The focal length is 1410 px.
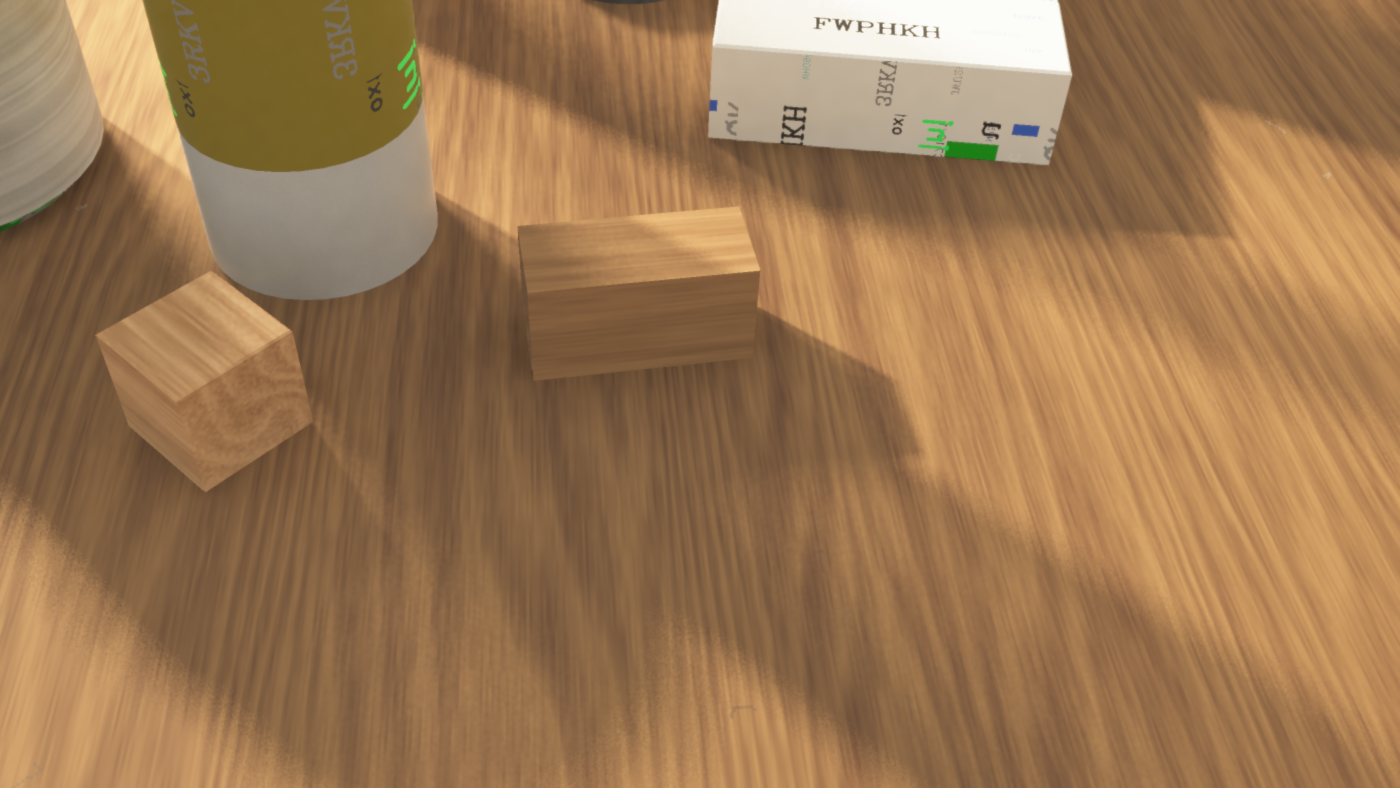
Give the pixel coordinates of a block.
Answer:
(638,292)

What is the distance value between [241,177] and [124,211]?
6.7 cm

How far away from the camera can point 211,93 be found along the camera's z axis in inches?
12.51

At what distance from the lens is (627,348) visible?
1.115ft

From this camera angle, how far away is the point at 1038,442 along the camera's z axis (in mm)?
334

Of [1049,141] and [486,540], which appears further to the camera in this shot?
[1049,141]

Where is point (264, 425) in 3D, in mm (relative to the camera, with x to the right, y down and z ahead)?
(-98, 7, 317)

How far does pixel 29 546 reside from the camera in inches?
11.87

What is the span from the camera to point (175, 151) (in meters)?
0.401

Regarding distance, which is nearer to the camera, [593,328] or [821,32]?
[593,328]

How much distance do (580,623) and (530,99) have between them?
19.2 cm

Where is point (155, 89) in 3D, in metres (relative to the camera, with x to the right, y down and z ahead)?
(-0.162, -0.091, 0.422)

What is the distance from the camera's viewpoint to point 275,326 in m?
0.309

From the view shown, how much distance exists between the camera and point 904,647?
11.47 inches

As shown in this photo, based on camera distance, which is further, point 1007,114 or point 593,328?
point 1007,114

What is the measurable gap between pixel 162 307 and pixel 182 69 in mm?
54

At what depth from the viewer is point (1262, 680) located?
0.948ft
